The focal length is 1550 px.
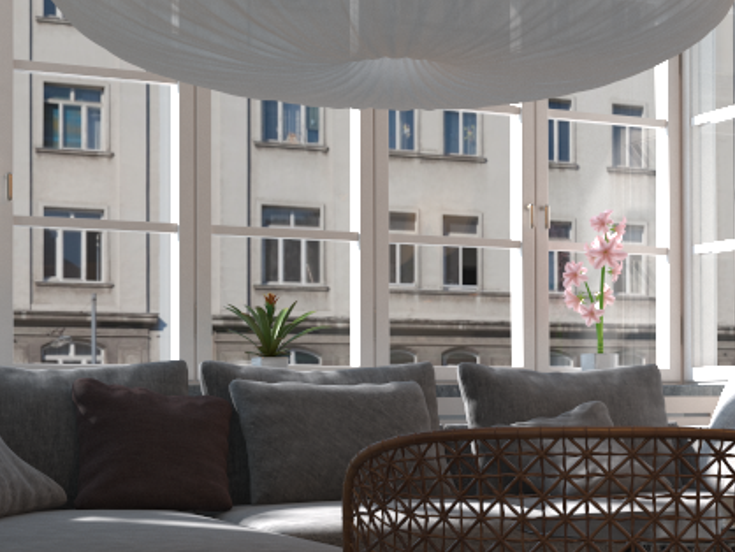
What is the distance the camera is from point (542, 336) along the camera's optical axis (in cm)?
614

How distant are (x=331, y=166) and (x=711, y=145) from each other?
83.8ft

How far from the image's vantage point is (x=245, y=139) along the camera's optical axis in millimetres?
56754

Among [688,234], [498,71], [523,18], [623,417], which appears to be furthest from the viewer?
[688,234]

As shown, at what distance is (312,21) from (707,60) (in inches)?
1207

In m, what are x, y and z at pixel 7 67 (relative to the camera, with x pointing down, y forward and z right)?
(-0.70, 5.43, -1.21)

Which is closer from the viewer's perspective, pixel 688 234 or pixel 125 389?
pixel 125 389

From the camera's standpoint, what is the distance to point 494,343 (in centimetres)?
5492

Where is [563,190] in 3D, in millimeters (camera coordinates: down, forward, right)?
(-3028, 55290, 6990)

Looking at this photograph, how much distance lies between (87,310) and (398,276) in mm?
11936

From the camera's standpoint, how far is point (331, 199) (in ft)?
184

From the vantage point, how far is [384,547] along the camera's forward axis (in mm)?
2048

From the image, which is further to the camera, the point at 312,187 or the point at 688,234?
the point at 312,187

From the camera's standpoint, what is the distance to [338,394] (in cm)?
499

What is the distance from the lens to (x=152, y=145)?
5918cm

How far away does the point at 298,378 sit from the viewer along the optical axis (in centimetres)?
512

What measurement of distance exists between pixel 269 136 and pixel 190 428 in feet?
172

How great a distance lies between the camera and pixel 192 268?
5.62 meters

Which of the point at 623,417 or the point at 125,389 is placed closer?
the point at 125,389

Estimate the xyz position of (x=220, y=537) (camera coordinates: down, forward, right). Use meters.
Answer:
(0.60, 3.57, -0.34)

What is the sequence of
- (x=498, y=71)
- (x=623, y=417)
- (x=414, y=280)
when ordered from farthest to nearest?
(x=414, y=280) → (x=623, y=417) → (x=498, y=71)

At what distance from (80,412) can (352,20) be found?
2.13 metres

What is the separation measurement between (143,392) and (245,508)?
0.49 meters
